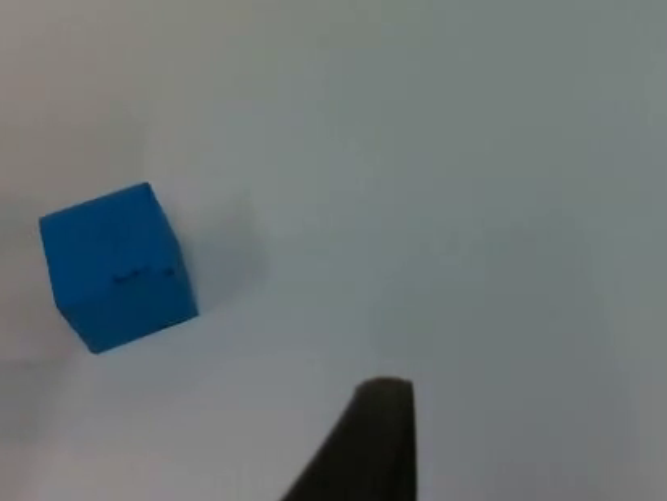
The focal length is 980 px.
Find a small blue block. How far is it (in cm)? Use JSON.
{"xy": [120, 282], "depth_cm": 41.8}
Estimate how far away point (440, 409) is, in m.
0.43
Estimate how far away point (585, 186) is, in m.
0.50
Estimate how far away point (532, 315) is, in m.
0.46
